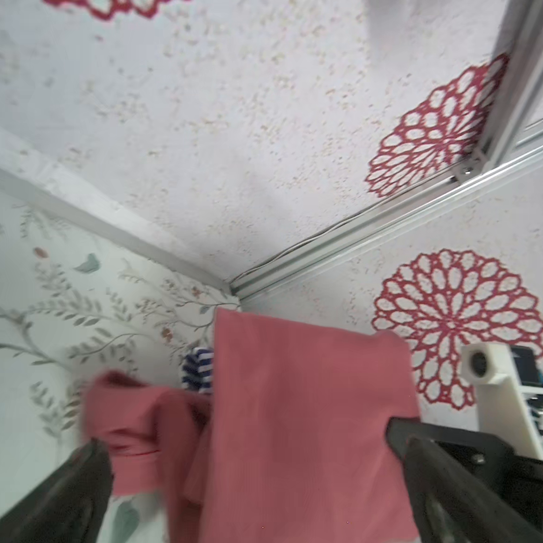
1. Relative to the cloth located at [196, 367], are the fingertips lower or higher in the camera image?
Lower.
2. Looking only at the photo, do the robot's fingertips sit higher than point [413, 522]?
Yes.
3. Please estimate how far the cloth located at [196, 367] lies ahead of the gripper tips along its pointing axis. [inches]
6.0 in.
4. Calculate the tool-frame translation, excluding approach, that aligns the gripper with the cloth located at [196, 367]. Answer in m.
0.055 m left and 0.102 m down.
